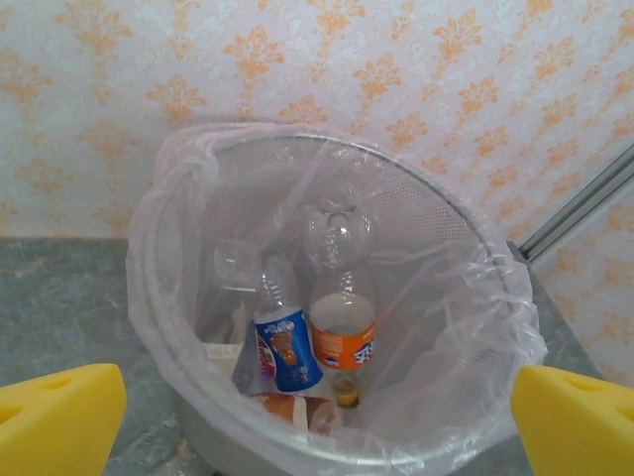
**Question:** How far is the blue-label bottle at [286, 346] from me, looking through this camera? Write "not visible" for anything that's not in the picture.
**Answer:** 39.5cm.

